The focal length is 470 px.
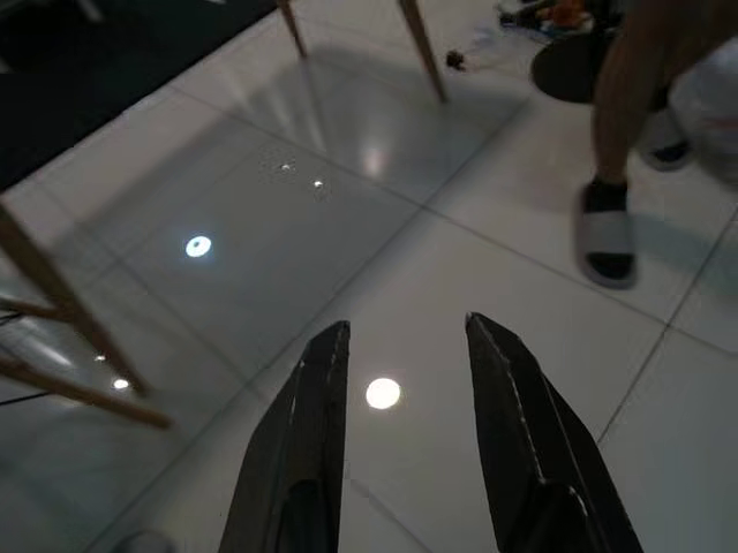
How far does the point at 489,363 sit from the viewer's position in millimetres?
92

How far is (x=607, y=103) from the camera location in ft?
2.574

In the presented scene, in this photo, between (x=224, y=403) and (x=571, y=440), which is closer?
(x=571, y=440)

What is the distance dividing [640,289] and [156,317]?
954 millimetres

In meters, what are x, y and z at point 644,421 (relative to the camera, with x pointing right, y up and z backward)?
(0.401, -0.218, -0.700)

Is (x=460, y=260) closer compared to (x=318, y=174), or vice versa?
(x=460, y=260)

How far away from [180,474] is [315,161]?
76.4 cm

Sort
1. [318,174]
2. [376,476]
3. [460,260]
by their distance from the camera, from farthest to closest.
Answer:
[318,174], [460,260], [376,476]

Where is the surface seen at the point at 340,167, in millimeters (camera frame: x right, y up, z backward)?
(-87, 268, -1161)

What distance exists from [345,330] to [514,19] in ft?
5.040

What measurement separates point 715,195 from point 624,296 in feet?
0.969

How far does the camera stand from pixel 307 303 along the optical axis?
0.947 metres

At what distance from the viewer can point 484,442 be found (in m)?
0.087

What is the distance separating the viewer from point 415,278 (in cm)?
92.5

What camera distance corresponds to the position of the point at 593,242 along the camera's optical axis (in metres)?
0.886

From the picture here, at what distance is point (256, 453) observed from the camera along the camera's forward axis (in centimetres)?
7.8

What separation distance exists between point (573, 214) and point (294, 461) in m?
0.967

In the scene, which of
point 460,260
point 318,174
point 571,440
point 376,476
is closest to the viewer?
point 571,440

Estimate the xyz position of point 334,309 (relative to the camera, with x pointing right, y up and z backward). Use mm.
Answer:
(-80, -66, -924)

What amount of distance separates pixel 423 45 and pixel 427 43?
1.1 centimetres

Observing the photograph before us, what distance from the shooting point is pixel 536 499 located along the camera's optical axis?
6.9 centimetres

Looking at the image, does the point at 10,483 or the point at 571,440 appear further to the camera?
the point at 10,483

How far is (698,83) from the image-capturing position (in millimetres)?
922
